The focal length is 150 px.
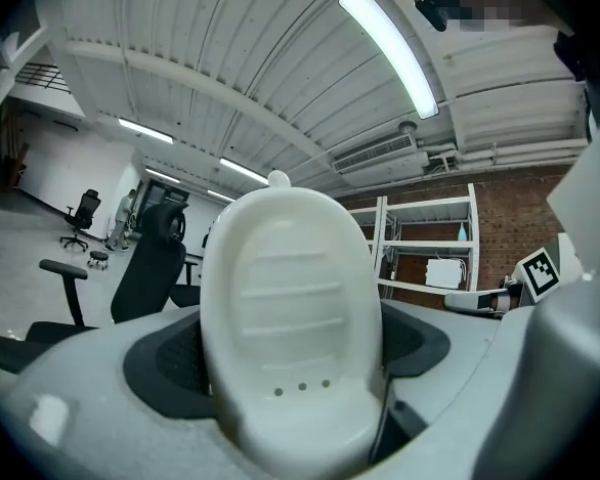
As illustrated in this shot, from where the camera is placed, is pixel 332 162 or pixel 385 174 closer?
pixel 385 174

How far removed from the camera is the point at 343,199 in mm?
3049

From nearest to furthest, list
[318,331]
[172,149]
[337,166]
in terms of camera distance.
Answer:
[318,331]
[337,166]
[172,149]

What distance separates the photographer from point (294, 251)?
85 mm

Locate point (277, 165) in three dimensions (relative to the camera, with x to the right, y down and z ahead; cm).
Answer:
(-45.8, -158.4, 301.8)

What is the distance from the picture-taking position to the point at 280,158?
275.9 cm

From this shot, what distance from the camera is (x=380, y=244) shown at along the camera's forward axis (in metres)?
1.630

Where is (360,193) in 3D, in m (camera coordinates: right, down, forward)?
(1.158, -0.858, 2.743)

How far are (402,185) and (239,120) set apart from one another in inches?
109.13

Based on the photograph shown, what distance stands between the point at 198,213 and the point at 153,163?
2365 mm

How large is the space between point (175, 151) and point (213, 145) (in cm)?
135.9

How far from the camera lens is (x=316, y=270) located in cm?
8.5

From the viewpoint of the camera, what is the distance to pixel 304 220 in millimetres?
87

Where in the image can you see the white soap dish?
(290,308)

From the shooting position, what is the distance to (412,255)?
6.075 ft

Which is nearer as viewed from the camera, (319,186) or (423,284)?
(423,284)

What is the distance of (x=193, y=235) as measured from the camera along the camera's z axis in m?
5.058

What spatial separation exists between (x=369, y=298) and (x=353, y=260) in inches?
0.98
